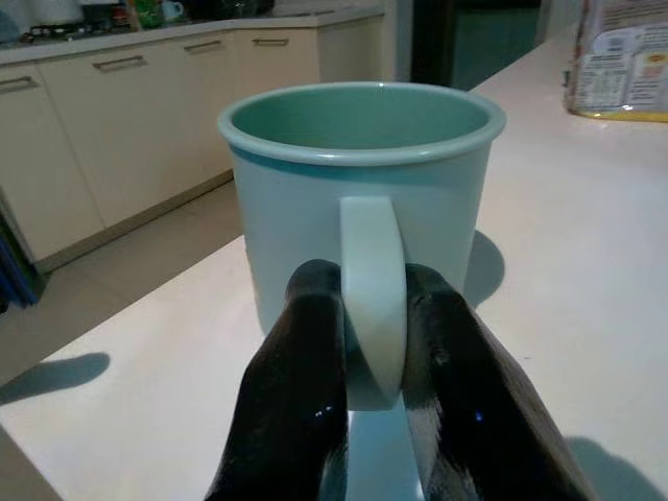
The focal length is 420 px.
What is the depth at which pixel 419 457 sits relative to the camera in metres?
0.072

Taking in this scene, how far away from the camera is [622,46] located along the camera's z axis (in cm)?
33.2

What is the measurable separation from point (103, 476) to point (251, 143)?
0.332ft

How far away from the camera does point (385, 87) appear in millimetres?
172

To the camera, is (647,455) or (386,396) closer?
(386,396)

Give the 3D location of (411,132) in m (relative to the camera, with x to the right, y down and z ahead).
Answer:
(0.032, -0.047, 0.176)

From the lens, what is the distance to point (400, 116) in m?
0.175

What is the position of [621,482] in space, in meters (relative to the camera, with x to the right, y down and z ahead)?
(0.076, 0.063, 0.112)

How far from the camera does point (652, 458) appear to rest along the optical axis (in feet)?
0.383

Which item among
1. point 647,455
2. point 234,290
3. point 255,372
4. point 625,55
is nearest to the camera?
point 255,372

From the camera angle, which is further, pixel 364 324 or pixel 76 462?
pixel 76 462

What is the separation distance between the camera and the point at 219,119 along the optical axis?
0.132 metres

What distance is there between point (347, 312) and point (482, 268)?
5.33 inches

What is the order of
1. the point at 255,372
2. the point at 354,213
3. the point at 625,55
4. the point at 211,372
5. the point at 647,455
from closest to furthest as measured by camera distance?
the point at 255,372 → the point at 354,213 → the point at 647,455 → the point at 211,372 → the point at 625,55

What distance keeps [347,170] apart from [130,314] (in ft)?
0.413

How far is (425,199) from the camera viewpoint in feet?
0.355

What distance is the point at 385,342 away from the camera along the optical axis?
7.5 centimetres

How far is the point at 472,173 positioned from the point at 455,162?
0.039 feet

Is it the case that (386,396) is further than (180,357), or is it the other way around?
(180,357)

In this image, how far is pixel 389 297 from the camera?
7.6cm

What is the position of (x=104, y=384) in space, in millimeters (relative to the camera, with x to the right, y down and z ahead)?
(-79, 48, 146)

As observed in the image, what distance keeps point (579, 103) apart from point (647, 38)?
0.066 metres

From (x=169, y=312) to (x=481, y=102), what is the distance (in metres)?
0.146
